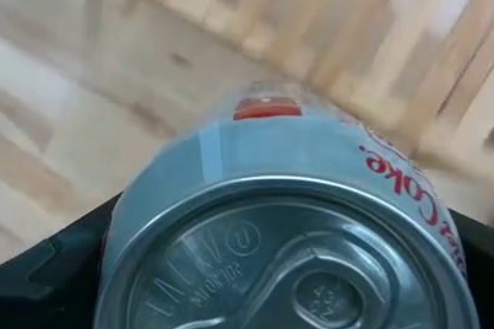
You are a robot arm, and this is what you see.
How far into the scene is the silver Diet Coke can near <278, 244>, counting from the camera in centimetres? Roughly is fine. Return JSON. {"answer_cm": 6}
